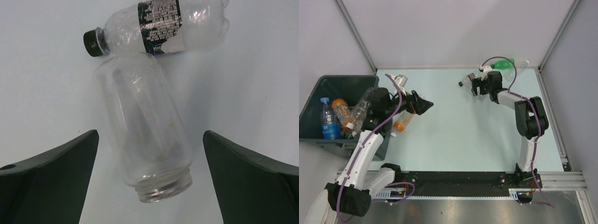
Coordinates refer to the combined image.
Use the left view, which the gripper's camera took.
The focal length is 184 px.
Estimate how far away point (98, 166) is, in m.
0.212
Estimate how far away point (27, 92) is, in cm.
23.3
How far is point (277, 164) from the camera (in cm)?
7.8
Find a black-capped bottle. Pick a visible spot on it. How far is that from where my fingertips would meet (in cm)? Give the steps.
Where the fingertips would meet: at (150, 133), depth ≈ 14.9 cm
Black-capped bottle: at (159, 25), depth ≈ 17.6 cm
Forward = object depth − fingertip depth = 17.6 − 14.9 = 2.7 cm
Right of the fingertips ≈ 0.8 cm
Down from the fingertips ≈ -10.2 cm
Total distance = √(forward² + right² + down²) = √(2.7² + 0.8² + (-10.2)²) = 10.6 cm
